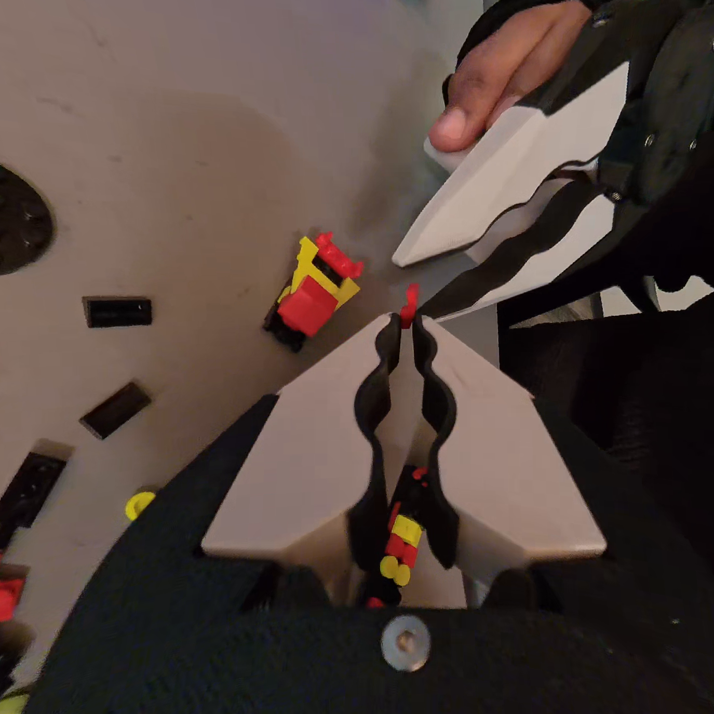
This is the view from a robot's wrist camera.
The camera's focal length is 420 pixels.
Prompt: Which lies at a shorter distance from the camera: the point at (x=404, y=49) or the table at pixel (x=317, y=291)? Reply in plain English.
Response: Measured from the camera, the closer of the point at (x=404, y=49) and the table at pixel (x=317, y=291) is the table at pixel (x=317, y=291).

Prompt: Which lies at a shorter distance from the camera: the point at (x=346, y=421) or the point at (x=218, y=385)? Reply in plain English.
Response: Measured from the camera, the closer of the point at (x=346, y=421) and the point at (x=218, y=385) is the point at (x=346, y=421).

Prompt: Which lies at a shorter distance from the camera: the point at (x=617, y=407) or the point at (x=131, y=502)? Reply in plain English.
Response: Measured from the camera, the closer of the point at (x=617, y=407) and the point at (x=131, y=502) is the point at (x=131, y=502).

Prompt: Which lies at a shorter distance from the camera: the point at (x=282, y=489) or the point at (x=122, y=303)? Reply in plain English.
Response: Measured from the camera, the closer of the point at (x=282, y=489) and the point at (x=122, y=303) is the point at (x=282, y=489).

